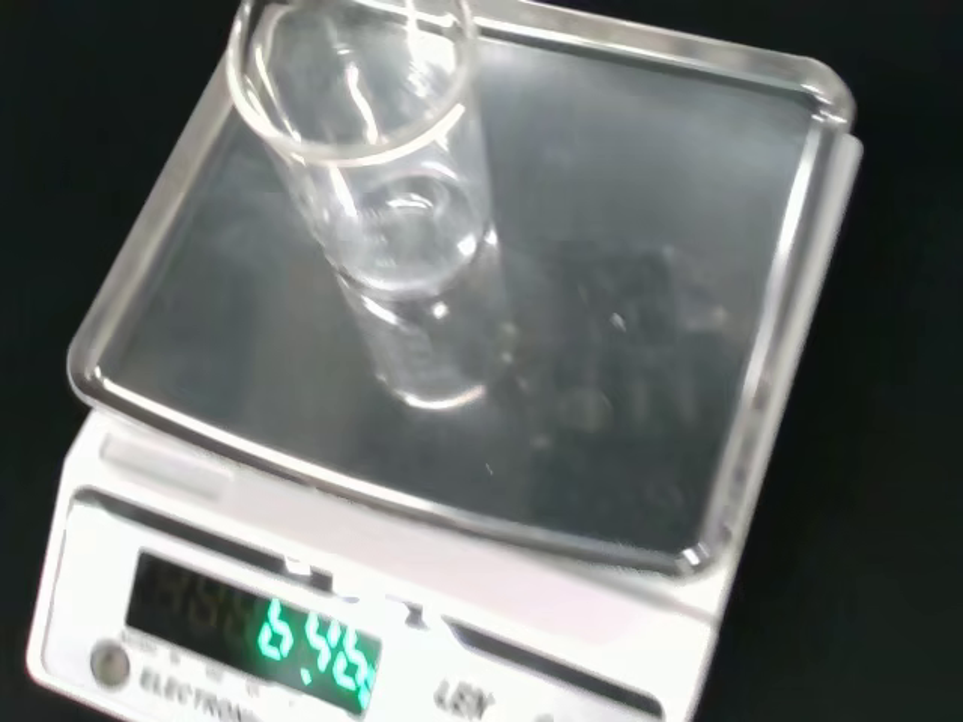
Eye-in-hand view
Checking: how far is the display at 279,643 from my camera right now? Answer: about 26.1 centimeters
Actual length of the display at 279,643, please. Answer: about 7.6 centimeters
